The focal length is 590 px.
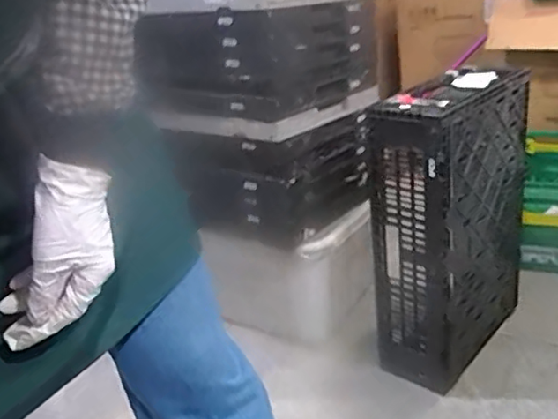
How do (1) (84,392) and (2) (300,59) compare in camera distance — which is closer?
(2) (300,59)

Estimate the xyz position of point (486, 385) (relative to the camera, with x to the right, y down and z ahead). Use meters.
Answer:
(0.448, 0.381, 1.278)

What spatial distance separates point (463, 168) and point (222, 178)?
51.2cm

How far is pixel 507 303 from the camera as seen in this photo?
141.8 centimetres

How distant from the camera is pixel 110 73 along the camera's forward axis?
0.43 m

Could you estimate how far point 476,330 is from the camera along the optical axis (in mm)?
1321

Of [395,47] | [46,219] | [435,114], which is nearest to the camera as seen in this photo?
[46,219]

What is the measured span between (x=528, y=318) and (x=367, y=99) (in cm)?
67.4

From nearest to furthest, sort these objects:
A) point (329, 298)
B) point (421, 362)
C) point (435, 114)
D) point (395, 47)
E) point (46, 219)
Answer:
point (46, 219)
point (435, 114)
point (421, 362)
point (329, 298)
point (395, 47)

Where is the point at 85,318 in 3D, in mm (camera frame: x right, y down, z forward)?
(-170, 96, 525)

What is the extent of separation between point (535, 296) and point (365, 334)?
44.8 centimetres

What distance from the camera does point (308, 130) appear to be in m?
1.20

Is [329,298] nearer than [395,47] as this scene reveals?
Yes

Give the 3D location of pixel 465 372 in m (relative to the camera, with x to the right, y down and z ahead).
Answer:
(0.419, 0.367, 1.331)

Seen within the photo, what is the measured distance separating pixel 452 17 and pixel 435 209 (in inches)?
67.51

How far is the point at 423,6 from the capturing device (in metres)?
2.61

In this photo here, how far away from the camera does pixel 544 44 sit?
6.473ft

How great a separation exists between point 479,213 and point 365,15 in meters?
0.52

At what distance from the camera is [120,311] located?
0.54 metres

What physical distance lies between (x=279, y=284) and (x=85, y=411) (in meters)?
0.50

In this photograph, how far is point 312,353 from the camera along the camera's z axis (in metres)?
1.35

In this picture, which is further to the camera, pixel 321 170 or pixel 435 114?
pixel 321 170

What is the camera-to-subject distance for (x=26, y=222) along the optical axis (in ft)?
1.66
